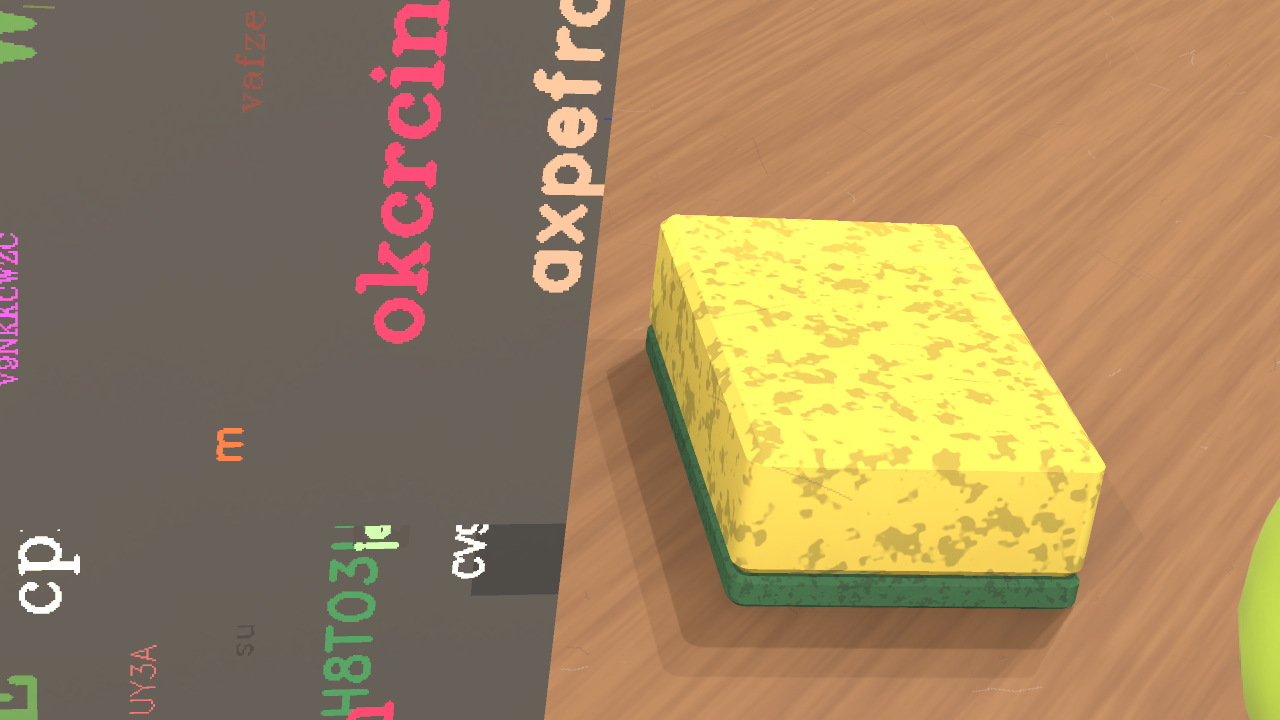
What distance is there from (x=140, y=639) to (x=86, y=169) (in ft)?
0.173

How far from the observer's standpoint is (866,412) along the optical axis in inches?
16.63

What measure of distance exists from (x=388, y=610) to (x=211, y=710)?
0.85 inches

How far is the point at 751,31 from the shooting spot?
2.201ft

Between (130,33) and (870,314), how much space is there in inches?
9.71

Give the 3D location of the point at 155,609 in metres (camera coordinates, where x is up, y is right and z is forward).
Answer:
(-0.025, -0.049, 0.256)

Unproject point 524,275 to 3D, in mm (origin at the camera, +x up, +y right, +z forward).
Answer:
(8, -11, 246)

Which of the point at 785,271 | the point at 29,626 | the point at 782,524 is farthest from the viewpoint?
the point at 785,271

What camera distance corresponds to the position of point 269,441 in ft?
0.818

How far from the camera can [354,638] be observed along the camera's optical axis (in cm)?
26.2

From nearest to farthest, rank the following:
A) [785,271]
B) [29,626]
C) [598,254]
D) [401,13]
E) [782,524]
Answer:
1. [401,13]
2. [29,626]
3. [782,524]
4. [785,271]
5. [598,254]

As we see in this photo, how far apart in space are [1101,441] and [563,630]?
131mm

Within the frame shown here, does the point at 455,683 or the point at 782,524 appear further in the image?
the point at 782,524

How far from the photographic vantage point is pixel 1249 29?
71.8cm

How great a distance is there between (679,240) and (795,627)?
9.2 cm

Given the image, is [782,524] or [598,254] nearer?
[782,524]

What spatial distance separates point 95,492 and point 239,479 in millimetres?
14

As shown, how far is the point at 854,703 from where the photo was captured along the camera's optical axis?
0.398 metres

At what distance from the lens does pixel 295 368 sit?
0.807ft

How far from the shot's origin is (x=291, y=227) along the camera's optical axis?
239 mm

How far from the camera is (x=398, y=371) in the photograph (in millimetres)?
248

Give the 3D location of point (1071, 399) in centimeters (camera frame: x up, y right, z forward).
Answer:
(-0.8, 8.6, 50.0)
